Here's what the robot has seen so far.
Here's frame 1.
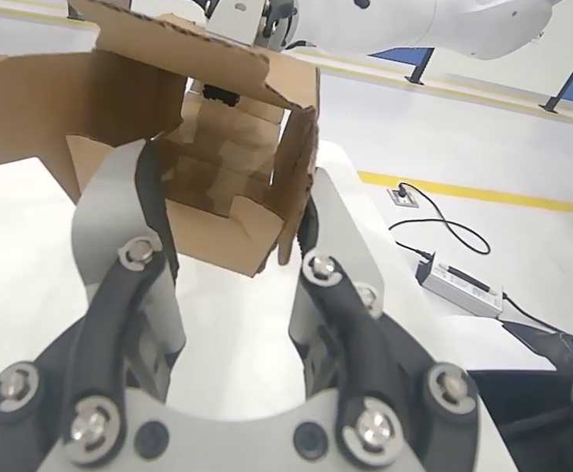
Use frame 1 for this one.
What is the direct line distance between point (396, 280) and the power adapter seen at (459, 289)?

0.98 m

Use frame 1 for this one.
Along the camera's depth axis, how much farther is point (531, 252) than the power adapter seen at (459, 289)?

0.42 m

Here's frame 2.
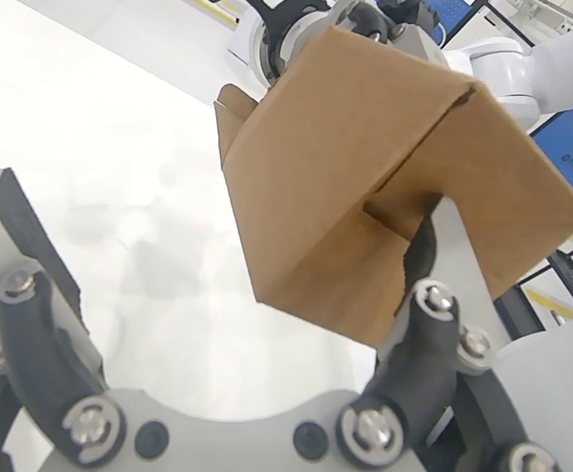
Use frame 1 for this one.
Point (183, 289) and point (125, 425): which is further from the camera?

point (183, 289)

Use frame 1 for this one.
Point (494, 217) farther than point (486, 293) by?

0.53 m

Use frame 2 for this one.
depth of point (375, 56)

0.11 m

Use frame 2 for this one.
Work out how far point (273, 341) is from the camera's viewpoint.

0.43 m

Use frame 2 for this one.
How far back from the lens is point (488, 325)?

0.09 m

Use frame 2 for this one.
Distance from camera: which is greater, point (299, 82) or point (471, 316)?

point (299, 82)

